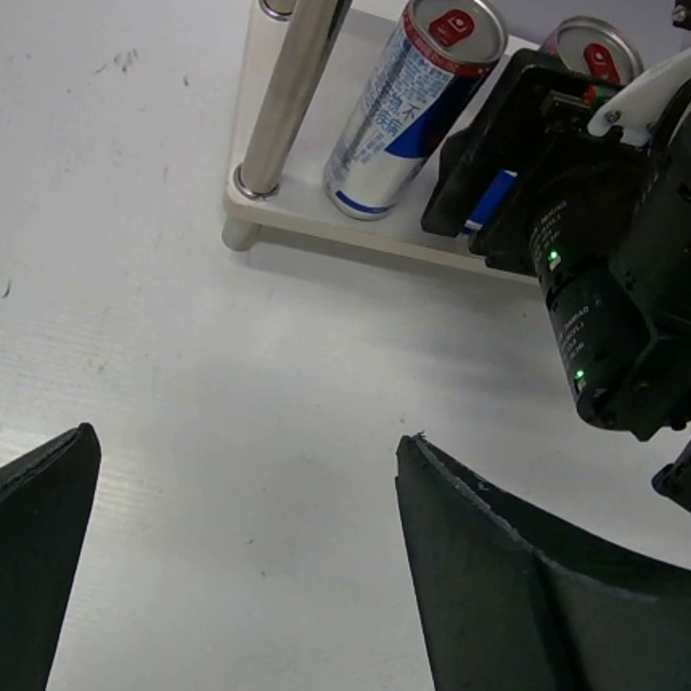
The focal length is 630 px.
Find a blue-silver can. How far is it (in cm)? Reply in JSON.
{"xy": [450, 39], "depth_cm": 29.4}
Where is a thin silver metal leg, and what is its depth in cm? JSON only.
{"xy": [285, 98], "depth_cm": 32.1}
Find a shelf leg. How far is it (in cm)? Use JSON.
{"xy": [238, 232], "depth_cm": 43.7}
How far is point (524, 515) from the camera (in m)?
0.095
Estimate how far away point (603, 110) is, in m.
0.259
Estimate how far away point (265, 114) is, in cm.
33.7
